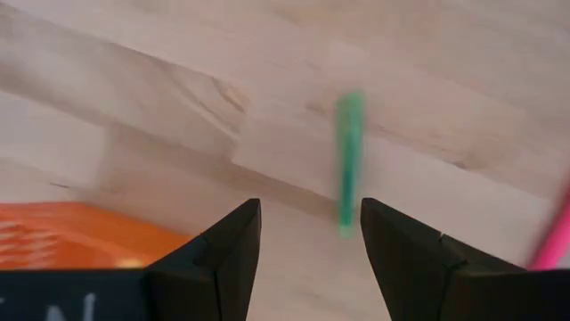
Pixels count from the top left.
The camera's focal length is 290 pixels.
1. After a horizontal flip of the image, would the green marker near (349, 160) sit on the left side of the pink marker near (554, 245)?
Options: no | yes
no
2. Swiping on a touchscreen showing this image from the green marker near (349, 160) straight over to the pink marker near (554, 245), would the swipe go left or right?
Options: left | right
right
